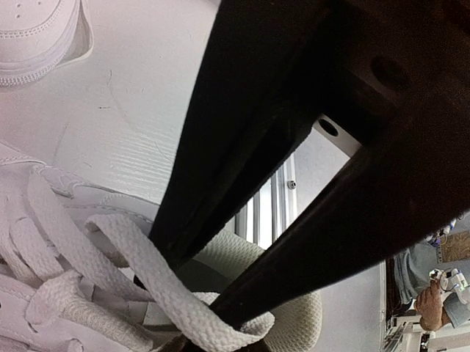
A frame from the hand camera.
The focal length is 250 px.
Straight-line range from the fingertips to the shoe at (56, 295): 68 millimeters.
